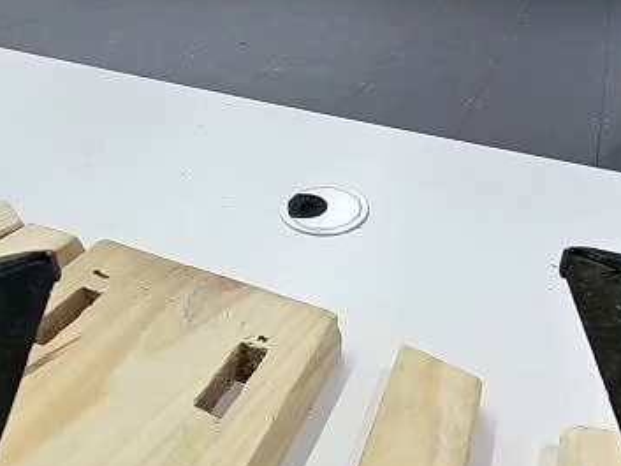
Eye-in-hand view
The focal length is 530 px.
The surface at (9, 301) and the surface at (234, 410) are 0.130 metres apart.
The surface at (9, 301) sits 0.080 metres from the camera.
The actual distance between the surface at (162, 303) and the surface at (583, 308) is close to 0.188 metres.
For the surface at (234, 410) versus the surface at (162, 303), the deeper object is the surface at (162, 303).
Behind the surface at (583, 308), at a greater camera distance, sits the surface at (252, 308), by 0.146 metres.
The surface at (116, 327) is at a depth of 0.230 metres.
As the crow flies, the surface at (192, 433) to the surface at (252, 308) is 0.064 metres.
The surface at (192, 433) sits 0.189 metres from the camera.
